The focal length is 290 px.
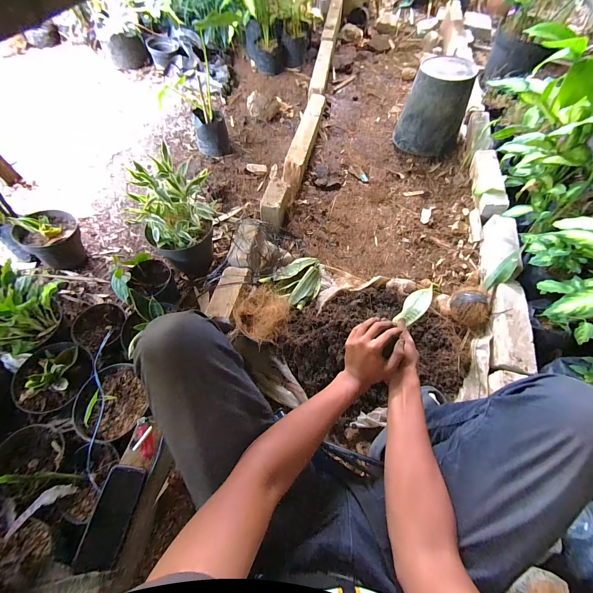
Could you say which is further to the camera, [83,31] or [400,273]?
[83,31]

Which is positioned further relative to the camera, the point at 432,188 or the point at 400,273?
the point at 432,188

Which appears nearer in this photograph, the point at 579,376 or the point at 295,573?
the point at 295,573

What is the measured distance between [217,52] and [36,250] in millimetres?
1741

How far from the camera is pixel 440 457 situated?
44.0 cm

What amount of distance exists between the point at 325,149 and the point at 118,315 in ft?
4.078

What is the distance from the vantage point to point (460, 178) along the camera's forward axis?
1.371 m

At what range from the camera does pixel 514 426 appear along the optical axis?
0.373m

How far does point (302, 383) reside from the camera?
2.691 feet

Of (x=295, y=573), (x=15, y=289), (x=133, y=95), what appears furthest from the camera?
(x=133, y=95)

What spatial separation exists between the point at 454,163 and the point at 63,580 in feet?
6.313

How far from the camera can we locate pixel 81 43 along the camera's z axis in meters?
1.894

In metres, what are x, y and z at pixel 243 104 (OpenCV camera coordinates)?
(-0.312, -1.141, 1.701)

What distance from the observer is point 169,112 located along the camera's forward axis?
5.164 ft

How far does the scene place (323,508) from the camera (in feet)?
1.484

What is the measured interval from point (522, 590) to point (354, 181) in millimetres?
1390

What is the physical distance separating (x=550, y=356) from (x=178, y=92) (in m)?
2.071

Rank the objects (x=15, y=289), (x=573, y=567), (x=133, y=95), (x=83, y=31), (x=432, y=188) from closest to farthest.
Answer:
(x=573, y=567)
(x=15, y=289)
(x=432, y=188)
(x=133, y=95)
(x=83, y=31)

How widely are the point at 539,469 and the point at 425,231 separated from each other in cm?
101.3

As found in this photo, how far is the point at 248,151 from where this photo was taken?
1493mm

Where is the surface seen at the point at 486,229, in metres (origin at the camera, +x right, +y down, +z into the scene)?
(0.709, -0.251, 1.067)

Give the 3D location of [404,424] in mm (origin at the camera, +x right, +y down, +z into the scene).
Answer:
(180, 214, 476)

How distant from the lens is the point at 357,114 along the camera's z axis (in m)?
1.683
